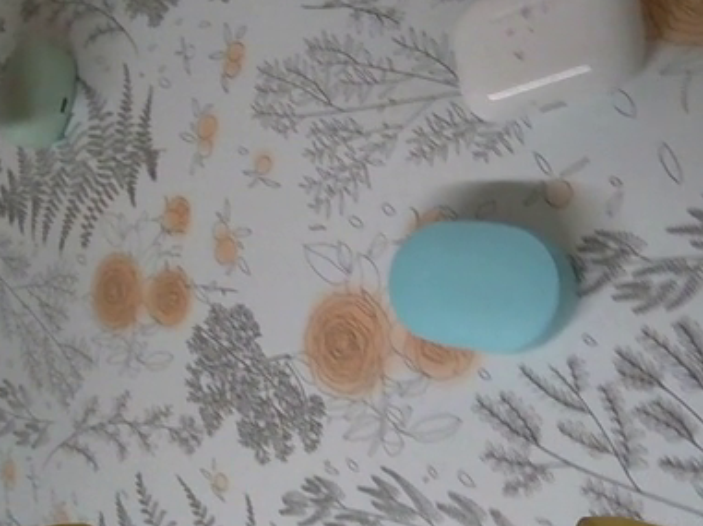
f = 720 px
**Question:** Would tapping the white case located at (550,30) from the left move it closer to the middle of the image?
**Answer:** no

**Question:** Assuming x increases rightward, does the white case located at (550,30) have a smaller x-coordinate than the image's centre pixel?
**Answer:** no

